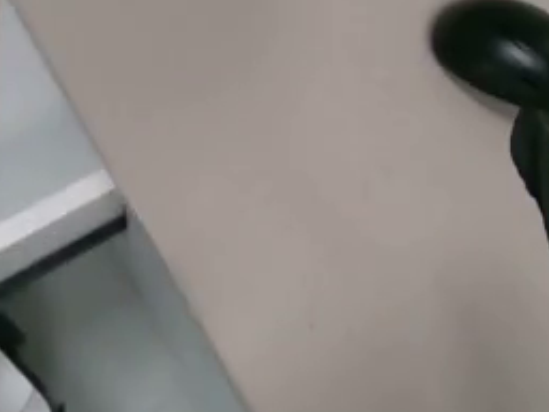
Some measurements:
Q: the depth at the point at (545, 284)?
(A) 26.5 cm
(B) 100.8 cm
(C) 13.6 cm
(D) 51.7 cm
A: A
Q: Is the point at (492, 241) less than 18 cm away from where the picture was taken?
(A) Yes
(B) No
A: B
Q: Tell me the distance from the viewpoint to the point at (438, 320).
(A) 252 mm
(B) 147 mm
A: A
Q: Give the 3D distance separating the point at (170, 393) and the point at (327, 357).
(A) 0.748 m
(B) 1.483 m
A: A
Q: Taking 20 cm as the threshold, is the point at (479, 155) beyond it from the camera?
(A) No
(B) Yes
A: B
